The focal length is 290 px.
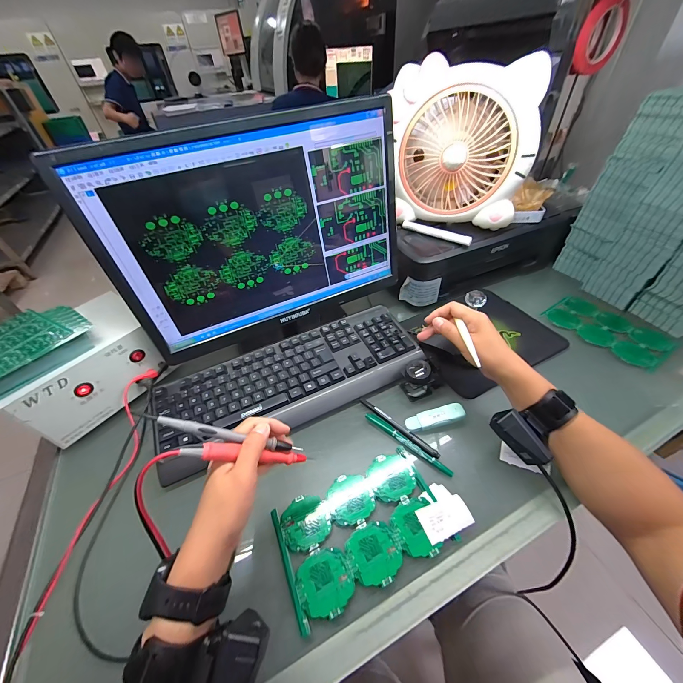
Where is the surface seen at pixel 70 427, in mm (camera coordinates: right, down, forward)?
(-403, 128, 434)

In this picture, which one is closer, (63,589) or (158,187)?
(63,589)

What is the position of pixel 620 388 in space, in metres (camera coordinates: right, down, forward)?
(0.458, 0.077, 0.478)

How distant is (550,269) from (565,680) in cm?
74.1

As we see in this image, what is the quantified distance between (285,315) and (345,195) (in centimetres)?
22.0

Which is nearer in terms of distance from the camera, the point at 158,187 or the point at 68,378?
the point at 68,378

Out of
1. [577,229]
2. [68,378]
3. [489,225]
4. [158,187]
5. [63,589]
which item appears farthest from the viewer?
[158,187]

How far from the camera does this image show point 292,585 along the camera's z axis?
0.309 meters

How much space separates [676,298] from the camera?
50.3 cm

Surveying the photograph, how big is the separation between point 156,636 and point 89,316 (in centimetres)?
43.5

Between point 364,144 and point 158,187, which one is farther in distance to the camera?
point 158,187

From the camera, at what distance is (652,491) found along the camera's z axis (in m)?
0.292

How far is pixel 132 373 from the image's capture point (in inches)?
18.68

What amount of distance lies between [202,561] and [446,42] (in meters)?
2.769

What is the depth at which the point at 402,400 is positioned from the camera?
1.537 feet

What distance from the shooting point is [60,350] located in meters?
0.395

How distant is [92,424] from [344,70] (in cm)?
261.5

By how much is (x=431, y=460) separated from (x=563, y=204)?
2.246 ft

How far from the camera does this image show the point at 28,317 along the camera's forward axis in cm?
43.2

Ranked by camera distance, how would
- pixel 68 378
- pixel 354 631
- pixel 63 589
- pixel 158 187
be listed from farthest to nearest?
pixel 158 187 > pixel 68 378 > pixel 63 589 > pixel 354 631

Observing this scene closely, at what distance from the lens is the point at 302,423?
43.7cm

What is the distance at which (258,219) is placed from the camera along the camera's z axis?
425 millimetres

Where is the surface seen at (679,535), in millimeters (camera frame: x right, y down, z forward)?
(319, 183, 275)
